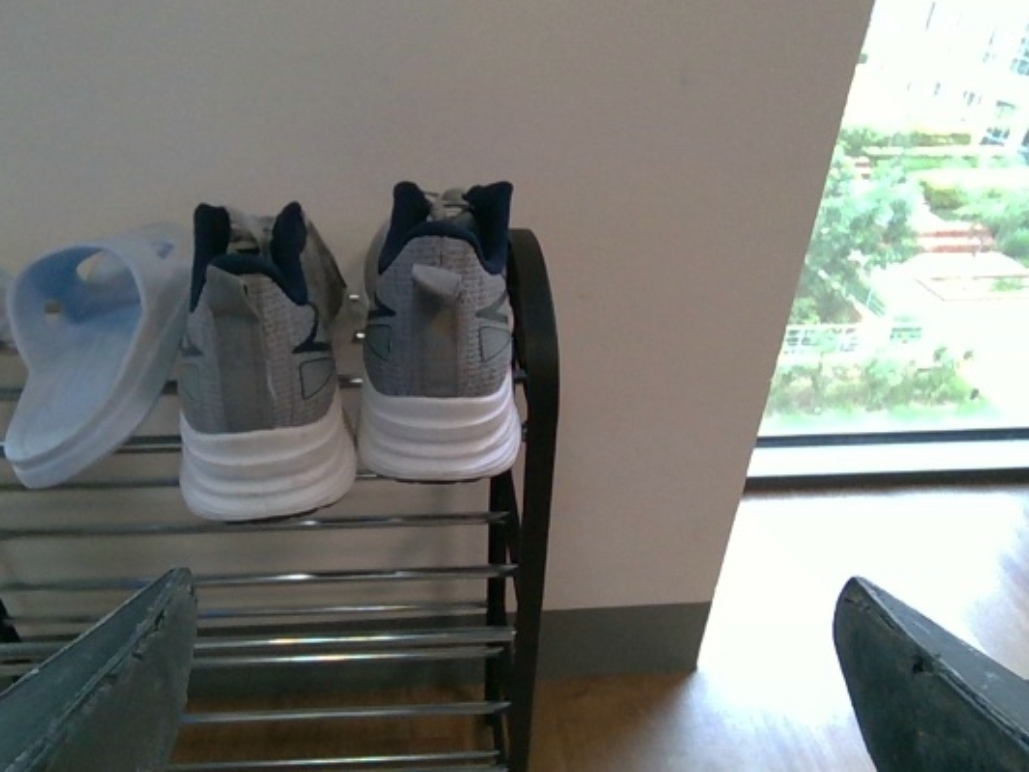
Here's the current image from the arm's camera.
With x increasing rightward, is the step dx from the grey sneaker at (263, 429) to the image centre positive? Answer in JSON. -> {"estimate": "yes"}
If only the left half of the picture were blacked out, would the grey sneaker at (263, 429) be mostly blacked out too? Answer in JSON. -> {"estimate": "yes"}
